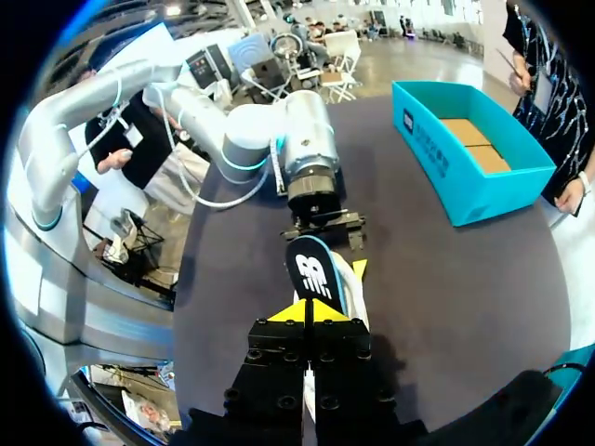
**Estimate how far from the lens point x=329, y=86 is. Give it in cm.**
about 161.7 cm

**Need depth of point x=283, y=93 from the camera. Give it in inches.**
about 88.8 in

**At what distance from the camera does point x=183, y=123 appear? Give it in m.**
about 0.334 m

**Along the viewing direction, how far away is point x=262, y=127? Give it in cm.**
about 30.0 cm

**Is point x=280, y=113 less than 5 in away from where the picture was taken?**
nope

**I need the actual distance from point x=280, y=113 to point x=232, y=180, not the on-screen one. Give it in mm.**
about 179 mm

